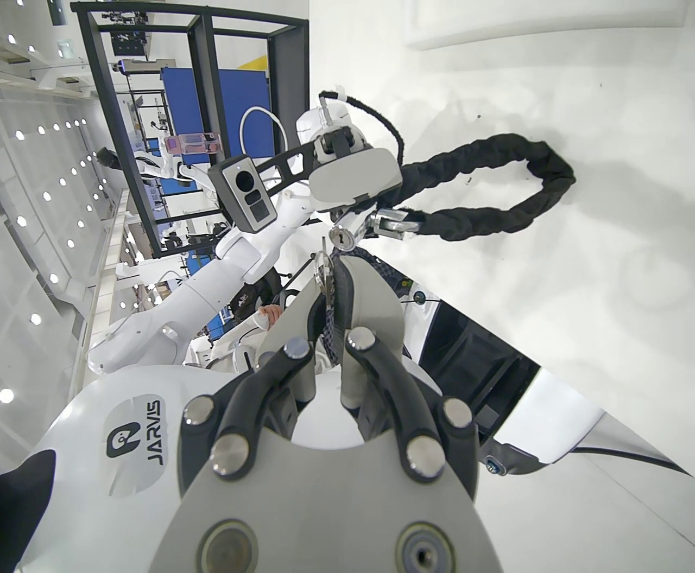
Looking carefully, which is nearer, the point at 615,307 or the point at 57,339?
the point at 615,307

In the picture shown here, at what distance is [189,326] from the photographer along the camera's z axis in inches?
17.74

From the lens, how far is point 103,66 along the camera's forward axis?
0.70 m

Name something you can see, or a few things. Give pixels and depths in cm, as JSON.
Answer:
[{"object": "keyhole", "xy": [341, 237], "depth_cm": 15.3}, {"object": "metal key", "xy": [324, 272], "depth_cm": 11.9}]

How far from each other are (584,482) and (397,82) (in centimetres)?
149.9

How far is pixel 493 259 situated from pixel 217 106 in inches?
38.15

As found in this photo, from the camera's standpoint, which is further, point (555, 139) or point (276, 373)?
point (555, 139)

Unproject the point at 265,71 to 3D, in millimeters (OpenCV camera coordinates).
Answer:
(-515, -1478, 1830)

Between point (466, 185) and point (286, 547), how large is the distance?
17.12 inches

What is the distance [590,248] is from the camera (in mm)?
275

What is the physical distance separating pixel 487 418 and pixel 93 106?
25.405 feet

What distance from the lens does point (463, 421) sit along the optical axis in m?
0.07

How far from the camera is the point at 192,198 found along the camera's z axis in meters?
4.12

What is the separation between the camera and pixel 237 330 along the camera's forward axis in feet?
3.49

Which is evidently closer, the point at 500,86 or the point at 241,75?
the point at 500,86

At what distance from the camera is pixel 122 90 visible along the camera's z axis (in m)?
3.63

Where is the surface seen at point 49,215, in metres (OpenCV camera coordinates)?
(-4.650, -0.966, 3.923)

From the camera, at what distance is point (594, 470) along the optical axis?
85.4 cm
